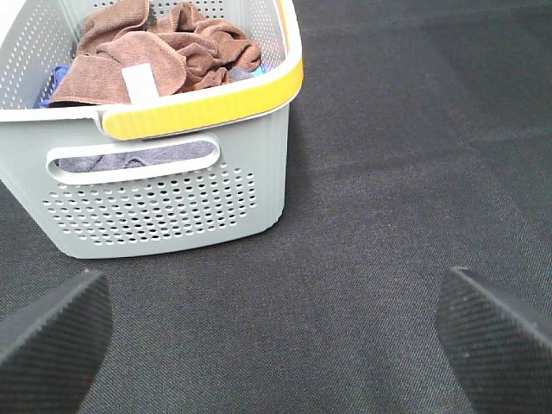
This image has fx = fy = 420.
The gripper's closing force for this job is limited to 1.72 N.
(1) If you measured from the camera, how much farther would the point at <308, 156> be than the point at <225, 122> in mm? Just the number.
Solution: 215
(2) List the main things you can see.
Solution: Basket, cloths, dark fabric surface, gripper fingers
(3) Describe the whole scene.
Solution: A light gray perforated basket with a yellow strip on its rim sits at the upper left on a dark woven surface. It holds crumpled brown cloths, with bits of blue and gray material also showing. Two dark, blurry gripper fingers reach in from the lower corners, and the rest of the surface is mostly clear.
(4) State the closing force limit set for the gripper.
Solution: The gripper's closing force is limited to 1.72 N.
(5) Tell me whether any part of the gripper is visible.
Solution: Yes, at the lower corners.
